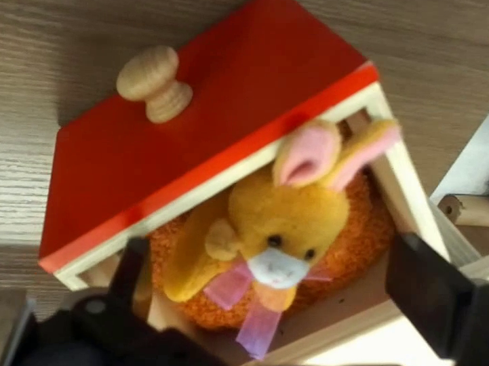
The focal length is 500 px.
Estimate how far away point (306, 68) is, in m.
0.151
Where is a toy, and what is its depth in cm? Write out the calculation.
Location: (265, 228)
Opposite edges: (236, 183), (331, 243)
Size in the image = √((331 - 236)² + (243 - 183)²) = 112 px
True size ≈ 3.5 cm
Depth = focal length × true size / size in the image = 500 × 3.5 / 112 = 15.6 cm
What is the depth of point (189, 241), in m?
0.171
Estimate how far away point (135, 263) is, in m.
0.138
